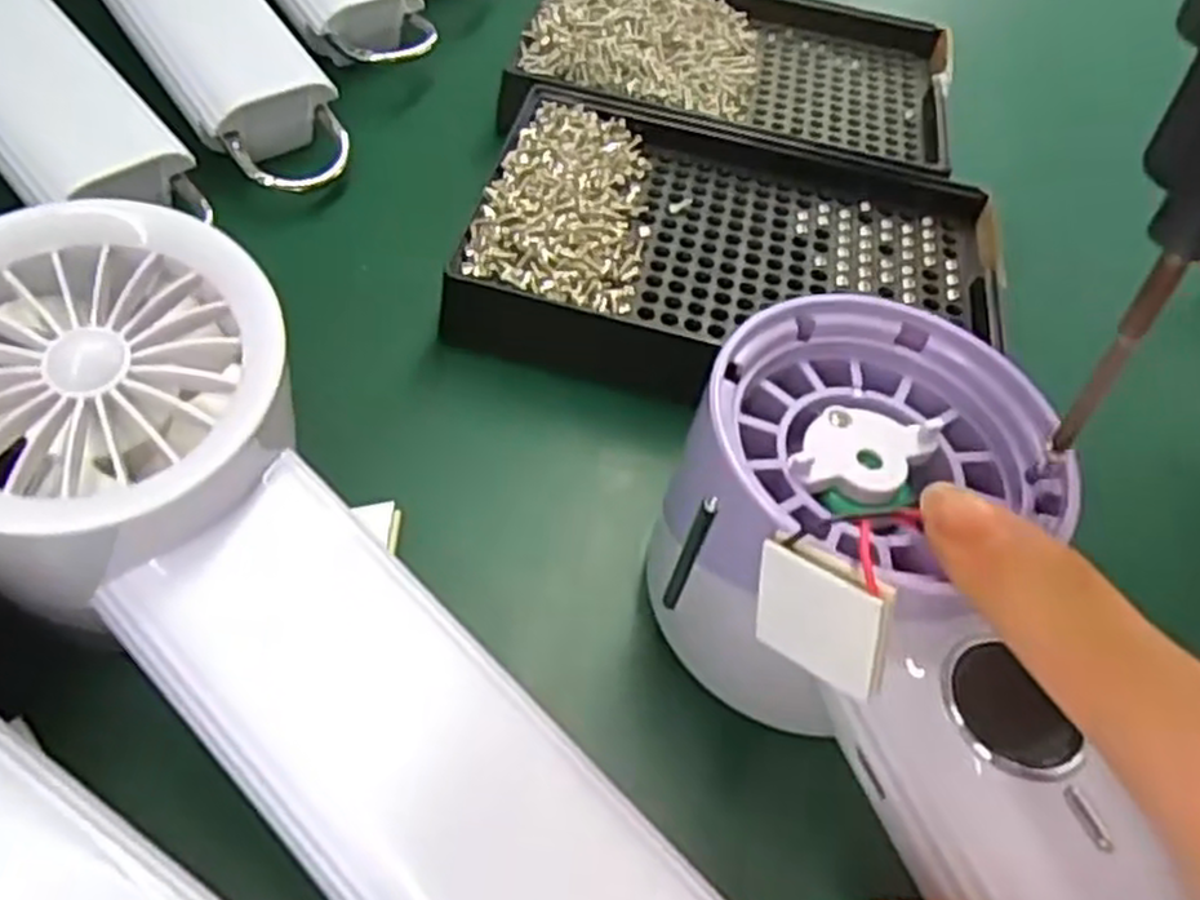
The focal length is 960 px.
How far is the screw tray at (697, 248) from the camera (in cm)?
25.5
